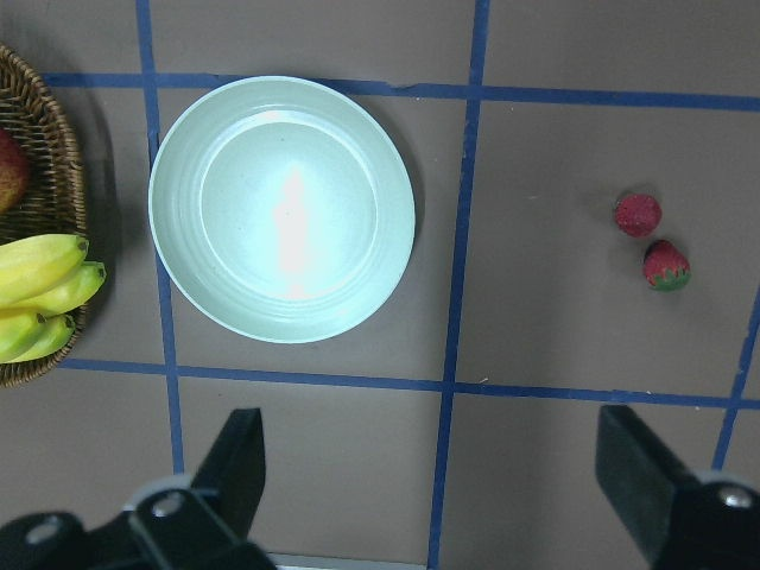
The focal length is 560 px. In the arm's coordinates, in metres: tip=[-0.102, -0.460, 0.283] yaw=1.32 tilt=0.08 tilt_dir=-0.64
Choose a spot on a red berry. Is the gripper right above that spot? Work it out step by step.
Red berry: pixel (637, 213)
Going straight down, the gripper lands at: (423, 230)
Error right in the image ≈ 0.153 m
Error up in the image ≈ 0.016 m
Image right, in the arm's axes = (cos(yaw), sin(yaw)) = (cos(1.32), sin(1.32)) = (0.248, 0.969)
Image up, in the arm's axes = (-sin(yaw), cos(yaw)) = (-0.969, 0.248)
Move = error right * image right + error up * image up = 0.153 * (0.248, 0.969) + 0.016 * (-0.969, 0.248) = (0.022, 0.152) m
New position = tip + move = (-0.102, -0.460) + (0.022, 0.152) = (-0.080, -0.308) m
Distance to move = sqrt(0.022^2 + 0.152^2) = 0.154 m
Lined up (within 0.02 m)? 0.154 >= 0.02, so no
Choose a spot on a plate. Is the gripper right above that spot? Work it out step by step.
Plate: pixel (280, 202)
Going straight down, the gripper lands at: (423, 230)
Error right in the image ≈ -0.110 m
Error up in the image ≈ 0.023 m
Image right, in the arm's axes = (cos(yaw), sin(yaw)) = (cos(1.32), sin(1.32)) = (0.248, 0.969)
Image up, in the arm's axes = (-sin(yaw), cos(yaw)) = (-0.969, 0.248)
Move = error right * image right + error up * image up = -0.110 * (0.248, 0.969) + 0.023 * (-0.969, 0.248) = (-0.050, -0.101) m
New position = tip + move = (-0.102, -0.460) + (-0.050, -0.101) = (-0.152, -0.561) m
Distance to move = sqrt((-0.050)^2 + (-0.101)^2) = 0.113 m
Lined up (within 0.02 m)? 0.113 >= 0.02, so no
